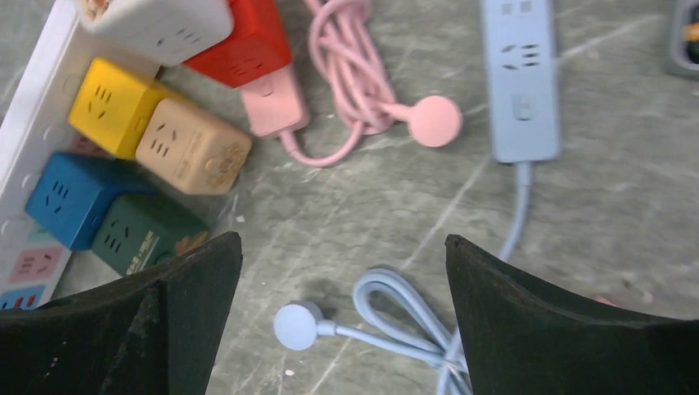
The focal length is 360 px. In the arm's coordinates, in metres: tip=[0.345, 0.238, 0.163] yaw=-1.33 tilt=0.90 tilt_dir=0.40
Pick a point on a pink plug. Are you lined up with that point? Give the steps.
Pink plug: at (433, 117)
Going straight down, the gripper lands at: (387, 221)
Offset right in the image ≈ 0.037 m
Offset up in the image ≈ 0.076 m
Image right, in the arm's axes = (cos(yaw), sin(yaw)) = (cos(-1.33), sin(-1.33)) = (0.238, -0.971)
Image up, in the arm's axes = (-sin(yaw), cos(yaw)) = (0.971, 0.238)
Move = offset right · image right + offset up · image up = 0.037 · (0.238, -0.971) + 0.076 · (0.971, 0.238) = (0.083, -0.018) m
New position = tip + move = (0.345, 0.238) + (0.083, -0.018) = (0.428, 0.220) m
Distance to move = √(0.083² + (-0.018)²) = 0.085 m
Lined up (within 0.02 m)? 0.085 ≥ 0.02, so no
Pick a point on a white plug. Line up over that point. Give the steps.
White plug: at (168, 29)
Going straight down, the gripper lands at: (387, 221)
Offset right in the image ≈ -0.103 m
Offset up in the image ≈ 0.110 m
Image right, in the arm's axes = (cos(yaw), sin(yaw)) = (cos(-1.33), sin(-1.33)) = (0.238, -0.971)
Image up, in the arm's axes = (-sin(yaw), cos(yaw)) = (0.971, 0.238)
Move = offset right · image right + offset up · image up = -0.103 · (0.238, -0.971) + 0.110 · (0.971, 0.238) = (0.082, 0.126) m
New position = tip + move = (0.345, 0.238) + (0.082, 0.126) = (0.427, 0.364) m
Distance to move = √(0.082² + 0.126²) = 0.150 m
Lined up before moving (within 0.02 m)? 0.150 ≥ 0.02, so no
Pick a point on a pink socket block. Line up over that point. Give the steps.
Pink socket block: at (37, 261)
Going straight down, the gripper lands at: (387, 221)
Offset right in the image ≈ -0.311 m
Offset up in the image ≈ -0.037 m
Image right, in the arm's axes = (cos(yaw), sin(yaw)) = (cos(-1.33), sin(-1.33)) = (0.238, -0.971)
Image up, in the arm's axes = (-sin(yaw), cos(yaw)) = (0.971, 0.238)
Move = offset right · image right + offset up · image up = -0.311 · (0.238, -0.971) + (-0.037) · (0.971, 0.238) = (-0.110, 0.293) m
New position = tip + move = (0.345, 0.238) + (-0.110, 0.293) = (0.235, 0.531) m
Distance to move = √((-0.110)² + 0.293²) = 0.313 m
Lined up before moving (within 0.02 m)? 0.313 ≥ 0.02, so no
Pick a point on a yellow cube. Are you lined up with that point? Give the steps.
Yellow cube: at (119, 96)
Going straight down, the gripper lands at: (387, 221)
Offset right in the image ≈ -0.191 m
Offset up in the image ≈ 0.094 m
Image right, in the arm's axes = (cos(yaw), sin(yaw)) = (cos(-1.33), sin(-1.33)) = (0.238, -0.971)
Image up, in the arm's axes = (-sin(yaw), cos(yaw)) = (0.971, 0.238)
Move = offset right · image right + offset up · image up = -0.191 · (0.238, -0.971) + 0.094 · (0.971, 0.238) = (0.046, 0.208) m
New position = tip + move = (0.345, 0.238) + (0.046, 0.208) = (0.391, 0.446) m
Distance to move = √(0.046² + 0.208²) = 0.213 m
Lined up (within 0.02 m)? 0.213 ≥ 0.02, so no
